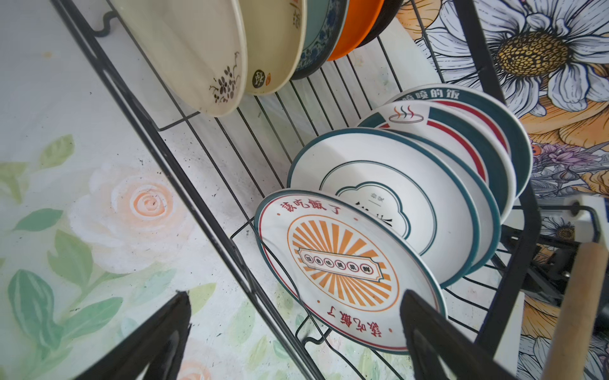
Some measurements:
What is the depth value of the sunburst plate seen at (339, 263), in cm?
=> Approximately 19.5 cm.
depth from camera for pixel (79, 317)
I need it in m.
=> About 0.182 m.
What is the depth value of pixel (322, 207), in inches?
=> About 6.7 in from the camera.
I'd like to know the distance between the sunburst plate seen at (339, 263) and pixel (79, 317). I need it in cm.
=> Somewhere around 22.7 cm.
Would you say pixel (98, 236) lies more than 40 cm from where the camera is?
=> nope
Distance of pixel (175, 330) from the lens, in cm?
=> I'd estimate 8.1 cm.
